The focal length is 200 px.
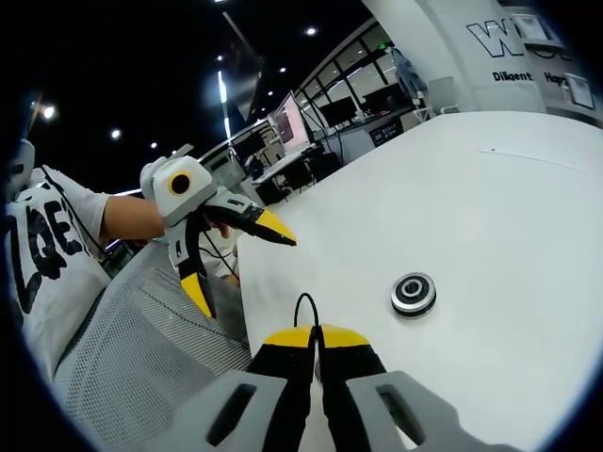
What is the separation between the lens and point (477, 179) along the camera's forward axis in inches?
9.55

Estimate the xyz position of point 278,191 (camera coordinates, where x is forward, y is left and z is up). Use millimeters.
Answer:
(3419, 548, 690)

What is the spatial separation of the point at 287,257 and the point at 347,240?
113mm

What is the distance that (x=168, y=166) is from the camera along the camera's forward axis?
17.7cm

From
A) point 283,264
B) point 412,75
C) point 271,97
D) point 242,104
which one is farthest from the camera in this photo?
point 271,97

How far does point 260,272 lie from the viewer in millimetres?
356

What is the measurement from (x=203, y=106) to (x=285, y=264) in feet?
13.461

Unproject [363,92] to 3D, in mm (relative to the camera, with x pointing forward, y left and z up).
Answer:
(3091, -1034, 2680)

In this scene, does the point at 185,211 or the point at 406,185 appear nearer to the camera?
the point at 185,211

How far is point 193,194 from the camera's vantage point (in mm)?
201

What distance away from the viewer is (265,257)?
0.398 meters

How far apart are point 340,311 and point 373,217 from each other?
176mm

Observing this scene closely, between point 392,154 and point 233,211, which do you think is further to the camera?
point 392,154

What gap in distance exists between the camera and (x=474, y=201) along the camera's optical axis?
212 mm

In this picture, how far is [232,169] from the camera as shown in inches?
176.27

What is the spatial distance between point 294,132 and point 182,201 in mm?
684

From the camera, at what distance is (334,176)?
0.642 meters
